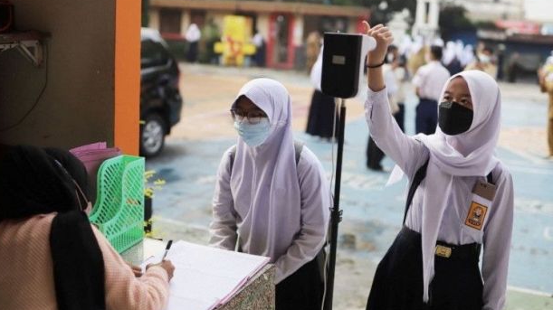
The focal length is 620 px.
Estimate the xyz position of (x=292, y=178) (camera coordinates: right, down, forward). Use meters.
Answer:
(0.06, 0.09, 2.45)

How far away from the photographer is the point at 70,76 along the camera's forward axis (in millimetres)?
2827

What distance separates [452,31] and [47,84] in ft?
85.5

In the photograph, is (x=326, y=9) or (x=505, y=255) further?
(x=326, y=9)

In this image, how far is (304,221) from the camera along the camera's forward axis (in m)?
2.50

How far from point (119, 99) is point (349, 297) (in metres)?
2.12

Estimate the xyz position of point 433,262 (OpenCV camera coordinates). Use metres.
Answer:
(0.59, 0.40, 2.33)

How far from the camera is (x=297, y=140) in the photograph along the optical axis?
100 inches

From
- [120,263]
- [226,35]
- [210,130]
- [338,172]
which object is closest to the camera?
[120,263]

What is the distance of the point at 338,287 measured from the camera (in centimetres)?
421

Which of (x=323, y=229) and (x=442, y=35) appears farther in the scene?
(x=442, y=35)

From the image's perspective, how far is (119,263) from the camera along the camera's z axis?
65.2 inches

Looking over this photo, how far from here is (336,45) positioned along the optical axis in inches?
83.1

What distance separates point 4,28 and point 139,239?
1239 millimetres

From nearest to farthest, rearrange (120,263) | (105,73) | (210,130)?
1. (120,263)
2. (105,73)
3. (210,130)

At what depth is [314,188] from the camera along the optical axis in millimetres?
2466

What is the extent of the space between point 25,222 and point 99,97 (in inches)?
50.1

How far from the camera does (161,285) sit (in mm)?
1812

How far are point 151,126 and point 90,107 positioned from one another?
4.87 meters

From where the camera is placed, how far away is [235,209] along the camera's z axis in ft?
8.46

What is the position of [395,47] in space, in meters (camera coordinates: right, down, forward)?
(1.70, -1.55, 8.92)

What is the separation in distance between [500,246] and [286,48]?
23807 millimetres
